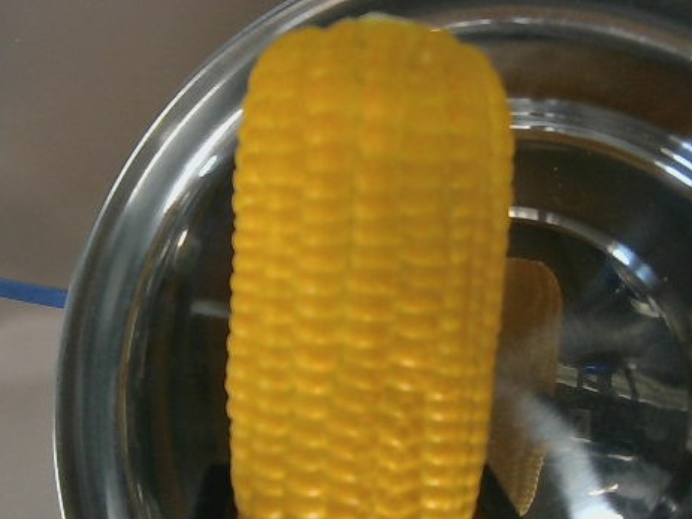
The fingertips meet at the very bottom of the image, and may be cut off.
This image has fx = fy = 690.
[request] How far from the camera would you say the corn at (375, 169) is in mm?
[reply] Roughly 117 mm from the viewpoint.
[request] In camera terms, does the TCP go up or down to point at the corn at (375, 169)?
[reply] Up.
